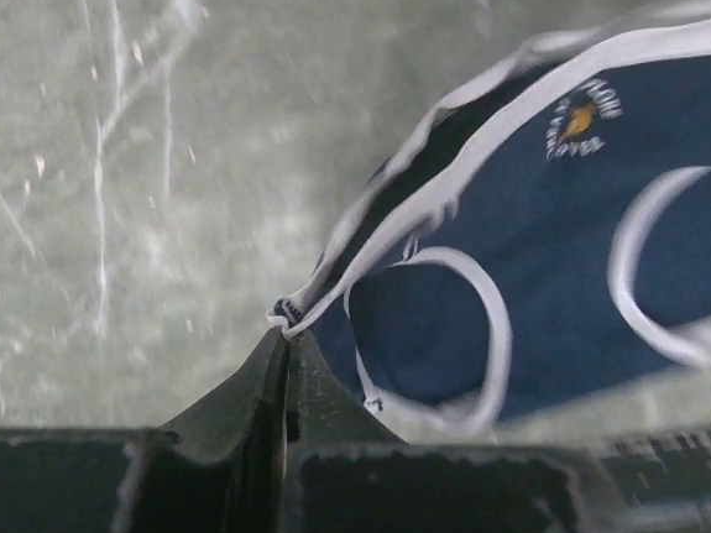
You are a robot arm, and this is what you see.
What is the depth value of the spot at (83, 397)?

29 cm

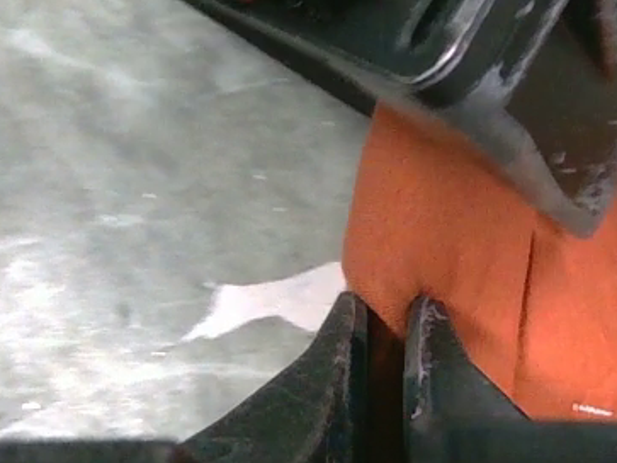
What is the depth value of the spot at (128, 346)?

18 cm

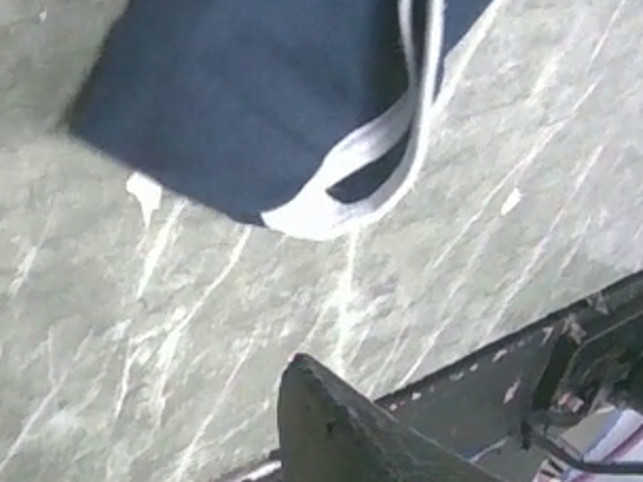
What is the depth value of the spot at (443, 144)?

29 cm

